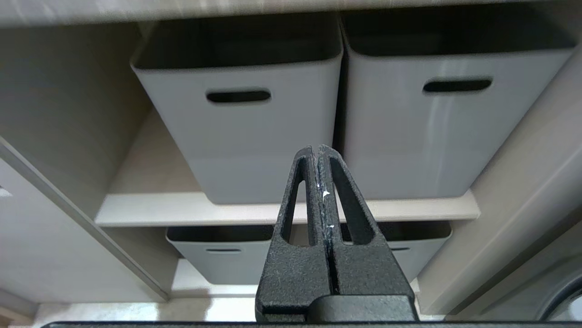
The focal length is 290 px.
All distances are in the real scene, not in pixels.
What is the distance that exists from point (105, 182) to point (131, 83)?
24.5 centimetres

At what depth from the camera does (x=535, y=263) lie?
0.495 metres

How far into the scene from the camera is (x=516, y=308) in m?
0.554

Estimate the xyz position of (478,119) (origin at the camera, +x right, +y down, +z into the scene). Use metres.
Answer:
(0.240, -0.061, 0.377)

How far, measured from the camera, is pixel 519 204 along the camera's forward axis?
17.25 inches

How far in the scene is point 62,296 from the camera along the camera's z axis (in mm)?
823

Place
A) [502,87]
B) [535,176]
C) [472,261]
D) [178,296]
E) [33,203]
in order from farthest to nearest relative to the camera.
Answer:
[178,296]
[472,261]
[33,203]
[535,176]
[502,87]

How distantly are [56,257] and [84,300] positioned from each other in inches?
12.54

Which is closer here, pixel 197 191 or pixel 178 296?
pixel 197 191

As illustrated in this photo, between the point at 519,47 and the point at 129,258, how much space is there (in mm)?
785

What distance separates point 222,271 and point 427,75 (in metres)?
0.653

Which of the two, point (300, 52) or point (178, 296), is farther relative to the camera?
point (178, 296)

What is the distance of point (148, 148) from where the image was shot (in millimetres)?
652

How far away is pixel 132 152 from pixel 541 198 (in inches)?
28.98

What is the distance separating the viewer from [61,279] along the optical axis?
717 millimetres

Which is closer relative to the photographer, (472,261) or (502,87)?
(502,87)

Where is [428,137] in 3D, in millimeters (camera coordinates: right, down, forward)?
(187, -41, 403)

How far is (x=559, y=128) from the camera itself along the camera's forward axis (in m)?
0.361

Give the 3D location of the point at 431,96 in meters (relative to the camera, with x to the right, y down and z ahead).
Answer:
(0.165, -0.083, 0.346)

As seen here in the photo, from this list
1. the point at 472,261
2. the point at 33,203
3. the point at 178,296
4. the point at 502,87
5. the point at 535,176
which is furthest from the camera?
the point at 178,296

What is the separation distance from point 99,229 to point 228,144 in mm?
344

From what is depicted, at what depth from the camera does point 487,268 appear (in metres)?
0.567

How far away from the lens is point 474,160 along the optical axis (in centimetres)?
44.6
